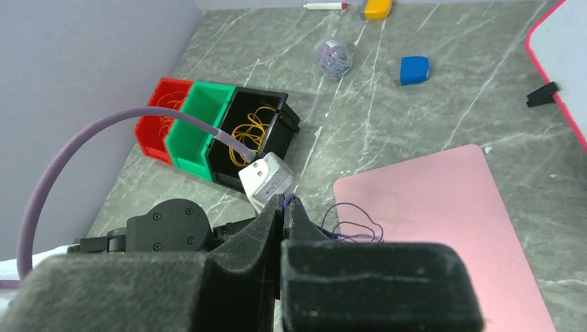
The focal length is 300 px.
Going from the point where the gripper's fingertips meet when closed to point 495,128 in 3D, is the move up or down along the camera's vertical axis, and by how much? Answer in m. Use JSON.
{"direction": "up", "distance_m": 0.068}

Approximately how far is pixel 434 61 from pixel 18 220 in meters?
0.88

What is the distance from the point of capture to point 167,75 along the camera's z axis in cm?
83.6

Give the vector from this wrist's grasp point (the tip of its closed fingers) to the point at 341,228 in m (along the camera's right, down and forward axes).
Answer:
(0.071, 0.079, 0.311)

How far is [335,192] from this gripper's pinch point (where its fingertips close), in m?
0.34

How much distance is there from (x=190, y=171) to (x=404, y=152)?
405 millimetres

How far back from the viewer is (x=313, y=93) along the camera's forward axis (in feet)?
1.89

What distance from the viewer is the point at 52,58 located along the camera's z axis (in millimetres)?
616

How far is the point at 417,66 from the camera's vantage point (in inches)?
18.79

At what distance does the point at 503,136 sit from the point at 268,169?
0.33m

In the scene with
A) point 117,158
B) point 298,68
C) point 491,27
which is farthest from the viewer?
point 117,158

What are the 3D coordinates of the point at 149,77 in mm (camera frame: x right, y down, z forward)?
(-396, -231, 793)

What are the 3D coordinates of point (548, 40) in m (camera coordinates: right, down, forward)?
(0.320, -0.159, 0.381)

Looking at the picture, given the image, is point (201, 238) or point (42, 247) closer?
point (201, 238)

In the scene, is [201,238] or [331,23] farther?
[331,23]

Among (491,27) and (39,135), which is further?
(39,135)

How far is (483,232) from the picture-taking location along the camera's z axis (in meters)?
0.38

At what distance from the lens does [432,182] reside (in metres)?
0.42

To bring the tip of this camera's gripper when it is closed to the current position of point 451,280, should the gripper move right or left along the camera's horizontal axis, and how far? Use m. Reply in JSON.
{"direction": "right", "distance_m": 0.022}

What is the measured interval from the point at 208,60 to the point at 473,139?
0.63m

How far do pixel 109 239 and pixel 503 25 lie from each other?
61.1 cm

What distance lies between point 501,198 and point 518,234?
0.05 metres

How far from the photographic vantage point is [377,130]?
0.49 metres

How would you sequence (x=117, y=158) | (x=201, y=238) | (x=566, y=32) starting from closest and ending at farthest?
(x=201, y=238)
(x=566, y=32)
(x=117, y=158)

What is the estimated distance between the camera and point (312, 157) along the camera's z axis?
52.9 cm

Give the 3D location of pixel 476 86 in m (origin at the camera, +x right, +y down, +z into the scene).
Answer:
(0.266, -0.116, 0.446)

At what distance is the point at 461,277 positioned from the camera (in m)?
0.03
